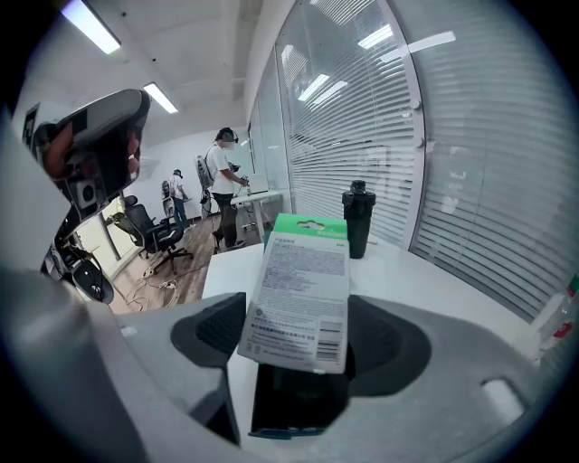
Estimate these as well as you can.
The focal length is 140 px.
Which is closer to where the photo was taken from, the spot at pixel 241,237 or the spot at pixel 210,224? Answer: The spot at pixel 241,237.
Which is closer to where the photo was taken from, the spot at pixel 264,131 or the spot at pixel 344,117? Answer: The spot at pixel 344,117.
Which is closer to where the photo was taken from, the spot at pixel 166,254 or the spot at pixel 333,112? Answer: The spot at pixel 333,112.
